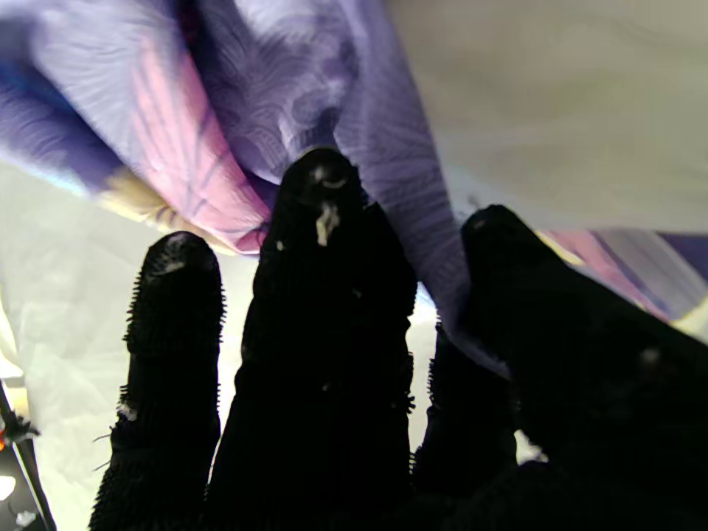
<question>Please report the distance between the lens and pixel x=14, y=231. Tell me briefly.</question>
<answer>Maybe 24.8 in.</answer>
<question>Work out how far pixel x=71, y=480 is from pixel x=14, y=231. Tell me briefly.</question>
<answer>~18.0 in</answer>
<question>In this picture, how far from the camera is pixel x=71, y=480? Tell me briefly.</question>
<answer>That's 28.0 in.</answer>
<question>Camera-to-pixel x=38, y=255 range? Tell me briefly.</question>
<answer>Its depth is about 25.1 in.</answer>
